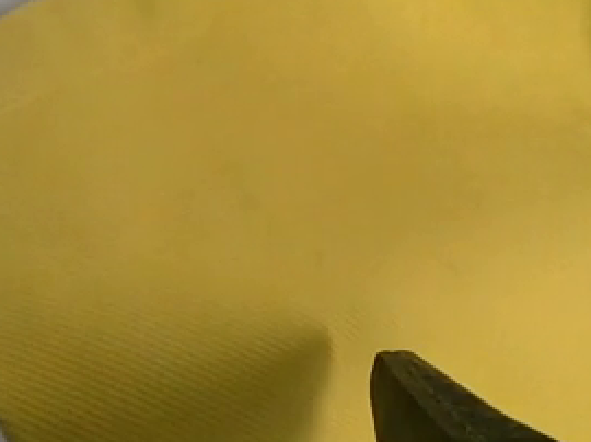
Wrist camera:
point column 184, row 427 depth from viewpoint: 16 centimeters
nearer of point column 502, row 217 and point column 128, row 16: point column 128, row 16
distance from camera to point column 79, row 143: 17 centimeters
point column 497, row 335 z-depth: 21 centimeters
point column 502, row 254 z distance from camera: 21 centimeters
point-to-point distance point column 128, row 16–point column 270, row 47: 3 centimeters
